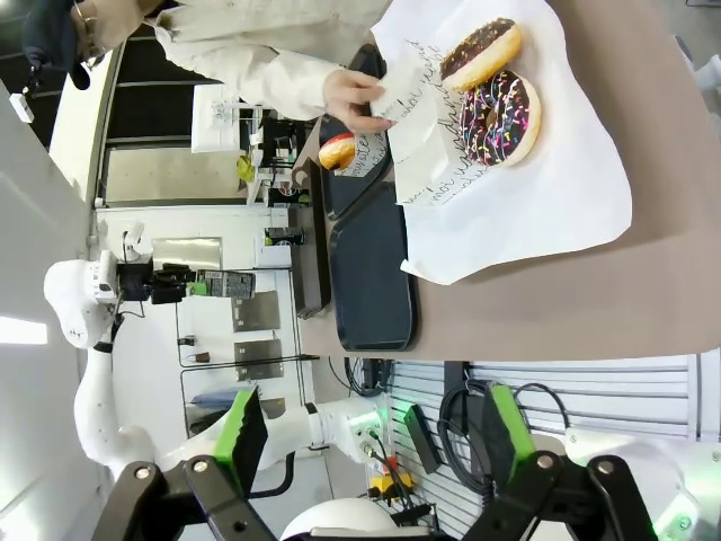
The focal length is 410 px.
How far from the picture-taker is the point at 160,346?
3097 millimetres

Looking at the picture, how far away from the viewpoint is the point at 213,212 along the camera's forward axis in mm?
3387

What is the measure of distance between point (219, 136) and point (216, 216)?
1087mm

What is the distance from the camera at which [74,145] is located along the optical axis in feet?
9.366

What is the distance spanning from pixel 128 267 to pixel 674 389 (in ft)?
2.645

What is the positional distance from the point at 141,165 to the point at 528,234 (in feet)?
12.303

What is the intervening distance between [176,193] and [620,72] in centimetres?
363.6

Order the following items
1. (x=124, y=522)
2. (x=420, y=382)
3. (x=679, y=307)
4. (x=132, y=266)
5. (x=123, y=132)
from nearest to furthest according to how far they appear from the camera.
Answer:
(x=124, y=522)
(x=679, y=307)
(x=132, y=266)
(x=420, y=382)
(x=123, y=132)

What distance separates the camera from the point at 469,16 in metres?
0.369

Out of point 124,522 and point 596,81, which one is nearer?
point 124,522

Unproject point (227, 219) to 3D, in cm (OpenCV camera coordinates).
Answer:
(-110.1, -55.4, 341.1)

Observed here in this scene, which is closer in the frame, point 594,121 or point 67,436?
point 594,121

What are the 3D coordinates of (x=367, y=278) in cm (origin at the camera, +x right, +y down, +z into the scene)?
(2.2, -0.7, 67.9)

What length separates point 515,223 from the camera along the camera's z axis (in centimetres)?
34.6

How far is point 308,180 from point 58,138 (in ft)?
10.912

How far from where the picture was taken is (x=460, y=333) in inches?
18.24

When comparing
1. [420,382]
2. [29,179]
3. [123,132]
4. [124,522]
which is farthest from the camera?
[123,132]

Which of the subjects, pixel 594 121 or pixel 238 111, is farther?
pixel 238 111

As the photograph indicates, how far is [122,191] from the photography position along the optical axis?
3209mm

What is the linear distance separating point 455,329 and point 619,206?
0.890 feet

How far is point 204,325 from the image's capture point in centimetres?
320.4

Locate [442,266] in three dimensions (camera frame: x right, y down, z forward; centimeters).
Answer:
(9.6, -1.8, 44.1)

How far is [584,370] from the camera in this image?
0.423 m
